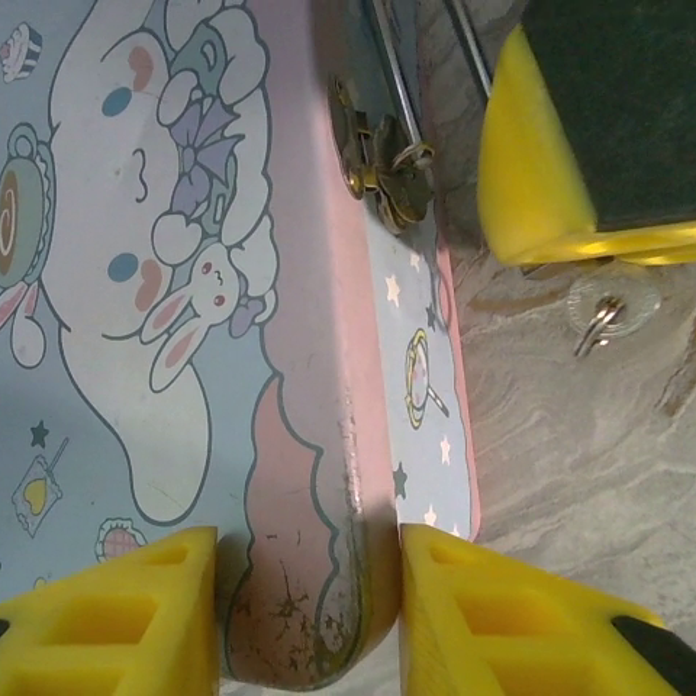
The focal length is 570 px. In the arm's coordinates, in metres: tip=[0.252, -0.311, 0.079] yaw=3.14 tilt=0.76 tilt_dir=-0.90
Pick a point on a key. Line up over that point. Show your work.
Key: at (603, 318)
Spot straight below the gripper: (306, 563)
Offset right in the image ≈ 0.042 m
Offset up in the image ≈ 0.047 m
Image right, in the arm's axes = (cos(yaw), sin(yaw)) = (cos(3.14), sin(3.14)) = (-1.000, 0.002)
Image up, in the arm's axes = (-sin(yaw), cos(yaw)) = (-0.002, -1.000)
Move = offset right × image right + offset up × image up = 0.042 × (-1.000, 0.002) + 0.047 × (-0.002, -1.000) = (-0.042, -0.047) m
Target = tip + move = (0.252, -0.311) + (-0.042, -0.047) = (0.210, -0.358) m
Distance to move = √((-0.042)² + (-0.047)²) = 0.063 m
Lined up already (within 0.02 m)? 0.063 ≥ 0.02, so no
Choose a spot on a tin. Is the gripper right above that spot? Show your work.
Tin: at (118, 290)
Spot straight below the gripper: (306, 563)
Offset right in the image ≈ -0.039 m
Offset up in the image ≈ 0.049 m
Image right, in the arm's axes = (cos(yaw), sin(yaw)) = (cos(3.14), sin(3.14)) = (-1.000, 0.002)
Image up, in the arm's axes = (-sin(yaw), cos(yaw)) = (-0.002, -1.000)
Move = offset right × image right + offset up × image up = -0.039 × (-1.000, 0.002) + 0.049 × (-0.002, -1.000) = (0.039, -0.049) m
Target = tip + move = (0.252, -0.311) + (0.039, -0.049) = (0.291, -0.360) m
Distance to move = √(0.039² + (-0.049)²) = 0.063 m
Lined up (within 0.02 m)? 0.063 ≥ 0.02, so no
